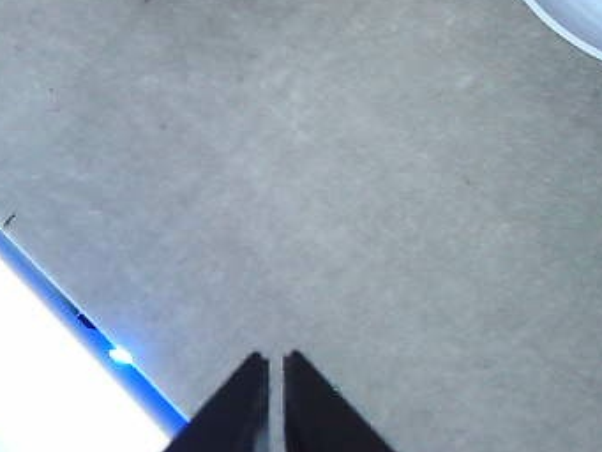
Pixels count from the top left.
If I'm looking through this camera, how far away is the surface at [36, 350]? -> About 415 millimeters
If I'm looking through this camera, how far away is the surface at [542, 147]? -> About 368 millimeters
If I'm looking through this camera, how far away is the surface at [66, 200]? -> About 422 millimeters
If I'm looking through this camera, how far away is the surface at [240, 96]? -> About 406 millimeters
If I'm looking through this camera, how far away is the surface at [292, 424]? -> About 97 millimeters
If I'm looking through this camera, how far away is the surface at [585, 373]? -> About 353 millimeters
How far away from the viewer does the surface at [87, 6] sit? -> About 434 millimeters
